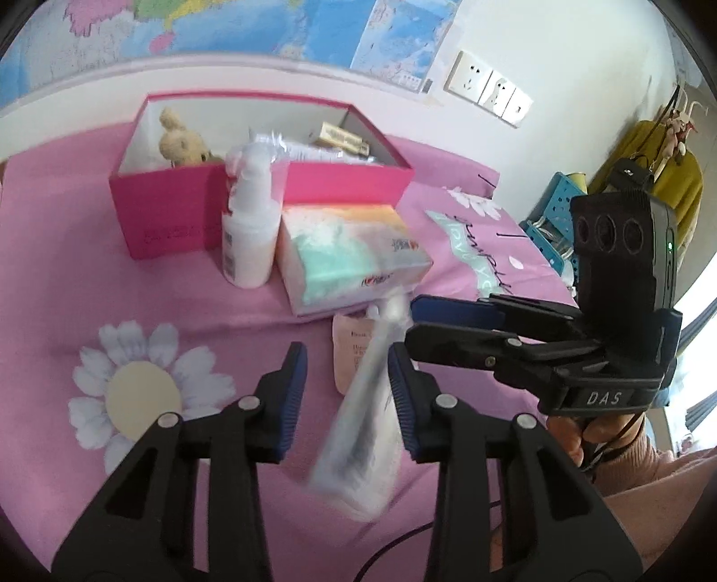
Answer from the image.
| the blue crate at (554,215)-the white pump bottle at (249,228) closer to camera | The white pump bottle |
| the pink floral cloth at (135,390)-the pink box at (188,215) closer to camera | The pink floral cloth |
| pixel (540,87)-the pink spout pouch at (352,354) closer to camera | The pink spout pouch at (352,354) |
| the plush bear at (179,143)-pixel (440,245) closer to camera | The plush bear at (179,143) |
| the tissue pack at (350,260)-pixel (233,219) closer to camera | Pixel (233,219) |
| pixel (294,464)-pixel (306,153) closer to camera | Pixel (294,464) |
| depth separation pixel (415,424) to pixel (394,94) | 302 mm |
